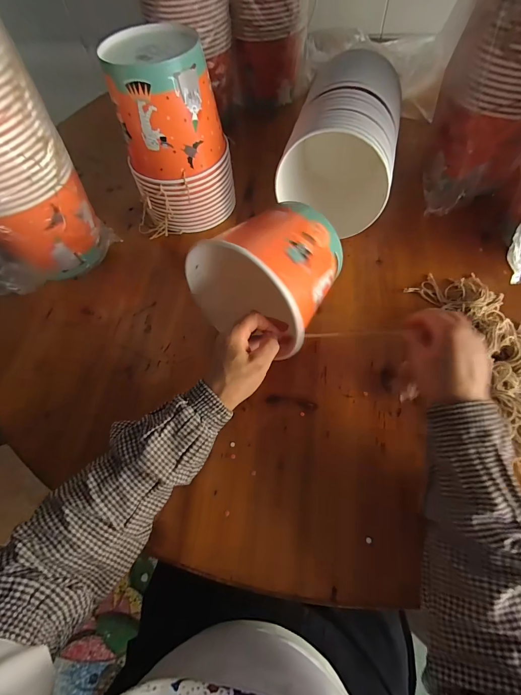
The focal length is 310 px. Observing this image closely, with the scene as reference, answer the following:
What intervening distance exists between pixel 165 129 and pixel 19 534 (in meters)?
0.485

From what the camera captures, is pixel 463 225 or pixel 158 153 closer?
pixel 158 153

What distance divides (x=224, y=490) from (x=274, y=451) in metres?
0.070

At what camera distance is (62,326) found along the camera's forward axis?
469mm

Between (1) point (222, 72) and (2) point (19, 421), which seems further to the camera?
(1) point (222, 72)

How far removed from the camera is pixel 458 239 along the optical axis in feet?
1.660

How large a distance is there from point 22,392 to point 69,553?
0.775 feet

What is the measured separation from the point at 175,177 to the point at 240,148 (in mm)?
344

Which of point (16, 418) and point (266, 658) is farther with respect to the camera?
point (16, 418)

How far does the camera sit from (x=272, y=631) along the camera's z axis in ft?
1.219

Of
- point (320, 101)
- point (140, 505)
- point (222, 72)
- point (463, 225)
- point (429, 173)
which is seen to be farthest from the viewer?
point (222, 72)

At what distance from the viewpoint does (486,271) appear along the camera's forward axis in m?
0.469

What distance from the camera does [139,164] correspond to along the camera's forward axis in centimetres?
47.7

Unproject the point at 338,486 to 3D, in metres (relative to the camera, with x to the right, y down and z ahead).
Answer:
(0.084, 0.151, 0.338)

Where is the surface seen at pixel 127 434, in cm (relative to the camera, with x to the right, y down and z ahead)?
(-13.1, 8.5, 30.7)

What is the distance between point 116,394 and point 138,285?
0.188 meters

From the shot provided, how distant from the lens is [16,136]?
0.353 meters

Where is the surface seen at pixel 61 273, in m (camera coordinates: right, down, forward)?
(-0.321, -0.120, 0.503)

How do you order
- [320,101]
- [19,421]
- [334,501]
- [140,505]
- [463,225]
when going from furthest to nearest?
[463,225], [320,101], [19,421], [334,501], [140,505]

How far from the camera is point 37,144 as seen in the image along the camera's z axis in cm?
37.5

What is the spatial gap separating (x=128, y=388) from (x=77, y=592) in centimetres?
21.3

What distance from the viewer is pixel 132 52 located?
0.396m

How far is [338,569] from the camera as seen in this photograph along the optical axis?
0.990 ft
